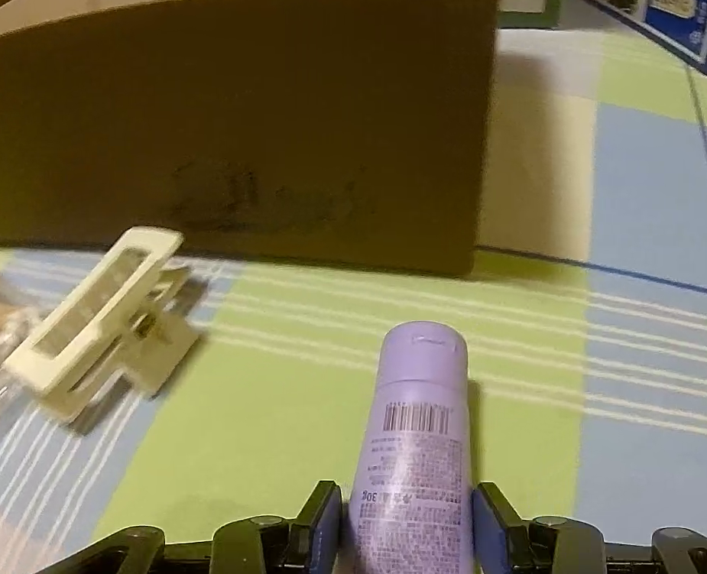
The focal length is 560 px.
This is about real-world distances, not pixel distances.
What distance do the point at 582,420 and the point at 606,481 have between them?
0.080ft

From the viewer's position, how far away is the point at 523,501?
16.0 cm

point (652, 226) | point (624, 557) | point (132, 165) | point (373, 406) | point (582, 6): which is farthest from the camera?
point (582, 6)

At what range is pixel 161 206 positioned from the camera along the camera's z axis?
0.782ft

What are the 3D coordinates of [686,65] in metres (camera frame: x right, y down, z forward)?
(0.275, -0.199, 0.401)

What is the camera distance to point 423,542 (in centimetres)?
11.4

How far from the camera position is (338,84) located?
0.597 ft

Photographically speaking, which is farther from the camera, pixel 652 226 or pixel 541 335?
pixel 652 226

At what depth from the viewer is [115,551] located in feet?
0.263

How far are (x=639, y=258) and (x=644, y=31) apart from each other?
0.339 meters

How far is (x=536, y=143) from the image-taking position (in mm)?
305

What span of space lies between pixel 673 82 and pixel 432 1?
1.049 ft

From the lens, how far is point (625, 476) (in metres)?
0.162

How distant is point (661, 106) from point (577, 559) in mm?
363

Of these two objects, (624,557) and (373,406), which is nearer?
(624,557)

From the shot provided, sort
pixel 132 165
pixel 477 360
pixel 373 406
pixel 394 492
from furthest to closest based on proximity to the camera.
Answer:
pixel 132 165 → pixel 477 360 → pixel 373 406 → pixel 394 492

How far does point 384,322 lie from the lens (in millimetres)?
218

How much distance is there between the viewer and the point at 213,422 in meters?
0.191

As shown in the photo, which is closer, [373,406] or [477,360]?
[373,406]

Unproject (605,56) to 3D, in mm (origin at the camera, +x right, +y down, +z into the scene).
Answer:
(196, -192, 402)

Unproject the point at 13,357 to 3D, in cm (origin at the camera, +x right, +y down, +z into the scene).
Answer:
(-12.8, 2.2, 18.6)

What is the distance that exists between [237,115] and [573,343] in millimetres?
151

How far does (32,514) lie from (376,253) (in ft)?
0.545
